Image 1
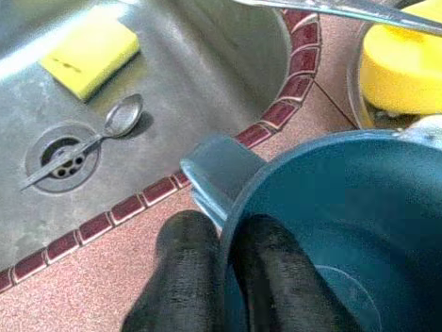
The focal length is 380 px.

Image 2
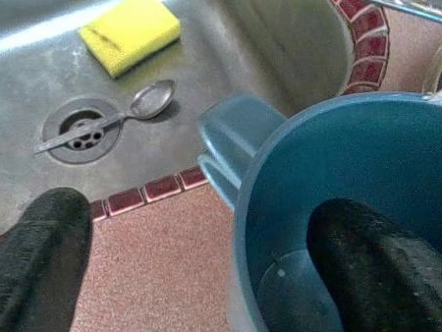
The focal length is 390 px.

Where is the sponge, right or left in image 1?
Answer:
left
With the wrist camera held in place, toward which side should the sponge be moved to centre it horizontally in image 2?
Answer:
right
